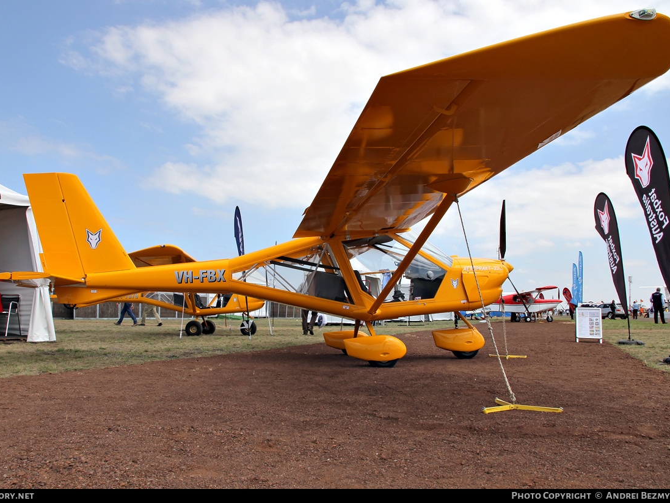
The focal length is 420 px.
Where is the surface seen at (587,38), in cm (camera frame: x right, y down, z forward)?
(145, -122, 247)

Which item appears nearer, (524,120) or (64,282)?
(524,120)

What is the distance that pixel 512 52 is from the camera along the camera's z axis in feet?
8.46

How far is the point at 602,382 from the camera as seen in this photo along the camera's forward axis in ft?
17.0

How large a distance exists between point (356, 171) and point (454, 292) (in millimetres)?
3485

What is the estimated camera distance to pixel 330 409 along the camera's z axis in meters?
3.96

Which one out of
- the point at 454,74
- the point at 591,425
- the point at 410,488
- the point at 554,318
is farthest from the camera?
the point at 554,318

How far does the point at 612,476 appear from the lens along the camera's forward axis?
2324mm

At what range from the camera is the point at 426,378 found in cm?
567

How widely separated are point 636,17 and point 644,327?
1962cm

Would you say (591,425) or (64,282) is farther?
(64,282)

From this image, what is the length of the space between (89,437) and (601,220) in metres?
12.1

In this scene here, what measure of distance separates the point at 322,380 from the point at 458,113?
12.0 ft

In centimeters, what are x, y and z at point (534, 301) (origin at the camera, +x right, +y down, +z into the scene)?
(1314, 331, 2825)

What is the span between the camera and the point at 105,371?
5.87 m

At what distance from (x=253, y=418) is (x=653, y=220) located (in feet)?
21.7

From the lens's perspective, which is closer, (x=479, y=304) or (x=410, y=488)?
(x=410, y=488)

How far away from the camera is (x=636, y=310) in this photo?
112 ft

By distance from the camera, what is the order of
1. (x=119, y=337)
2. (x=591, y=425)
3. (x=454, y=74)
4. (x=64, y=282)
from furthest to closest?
(x=119, y=337)
(x=64, y=282)
(x=591, y=425)
(x=454, y=74)

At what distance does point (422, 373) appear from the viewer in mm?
6102

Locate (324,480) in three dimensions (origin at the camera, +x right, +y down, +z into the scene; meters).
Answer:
(-0.06, 1.24, 2.28)

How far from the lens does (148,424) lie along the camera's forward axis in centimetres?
335

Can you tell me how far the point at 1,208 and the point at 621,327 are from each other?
2212 centimetres
